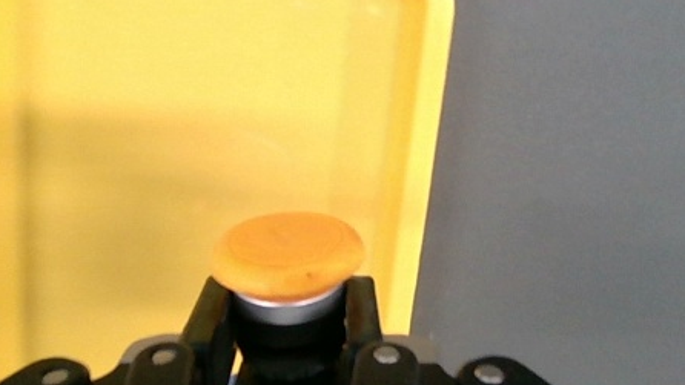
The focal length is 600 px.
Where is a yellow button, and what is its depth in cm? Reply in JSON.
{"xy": [286, 256], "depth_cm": 14.6}
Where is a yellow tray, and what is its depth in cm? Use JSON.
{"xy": [163, 77], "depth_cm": 34.6}
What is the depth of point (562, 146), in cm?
36.1
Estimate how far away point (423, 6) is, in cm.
32.1
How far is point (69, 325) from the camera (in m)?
0.38
